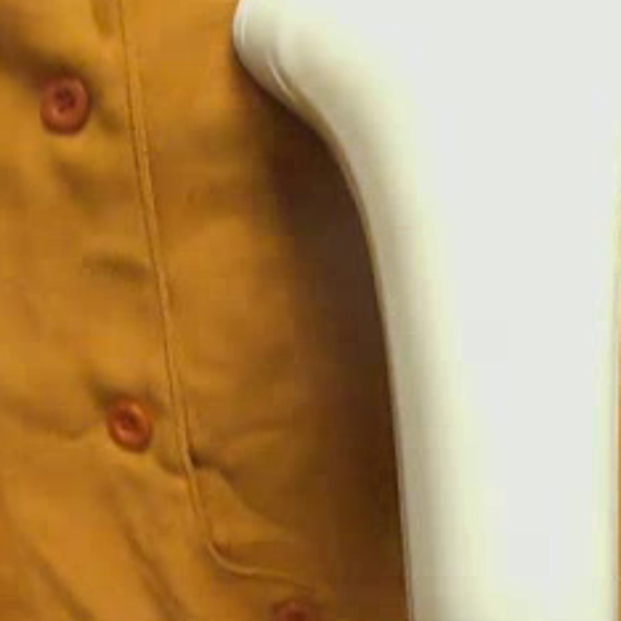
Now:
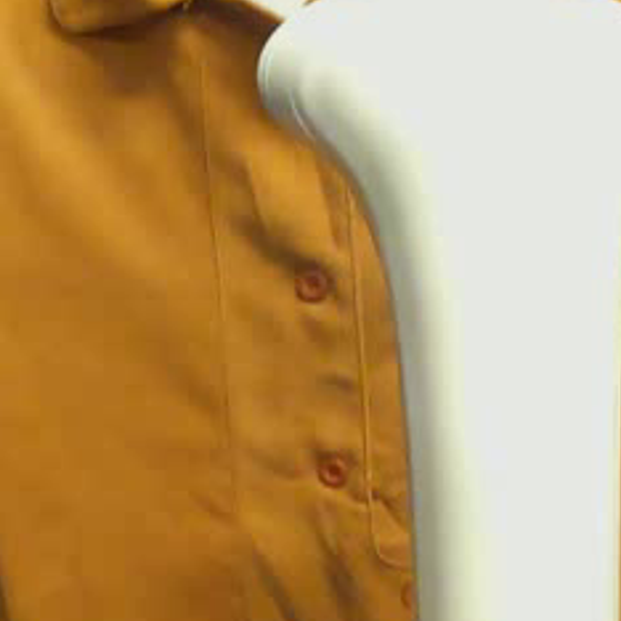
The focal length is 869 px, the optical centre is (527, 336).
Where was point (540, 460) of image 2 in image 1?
moved
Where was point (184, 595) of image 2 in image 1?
out of view
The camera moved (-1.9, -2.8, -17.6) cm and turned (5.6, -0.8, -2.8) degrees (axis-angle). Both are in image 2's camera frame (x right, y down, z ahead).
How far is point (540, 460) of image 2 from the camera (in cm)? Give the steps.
Match in image 1: it moved, so can't triangulate
Estimated depth ≈ 12.0 cm
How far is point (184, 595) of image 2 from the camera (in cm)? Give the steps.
Match in image 1: out of view, so can't triangulate
Estimated depth ≈ 39.2 cm
